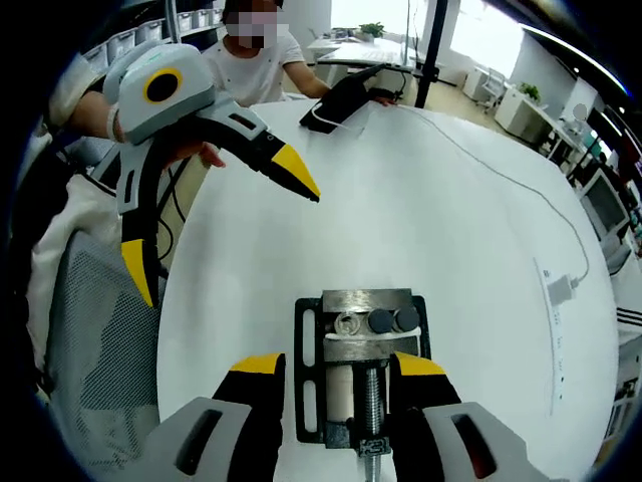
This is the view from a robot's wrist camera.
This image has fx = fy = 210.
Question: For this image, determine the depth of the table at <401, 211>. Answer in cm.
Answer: 28

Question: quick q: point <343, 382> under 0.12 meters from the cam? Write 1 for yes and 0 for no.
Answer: 0

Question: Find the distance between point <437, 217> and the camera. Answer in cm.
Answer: 27

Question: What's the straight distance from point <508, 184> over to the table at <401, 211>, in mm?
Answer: 310

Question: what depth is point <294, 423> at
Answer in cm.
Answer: 16

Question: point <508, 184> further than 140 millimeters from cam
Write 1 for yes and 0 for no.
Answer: 1

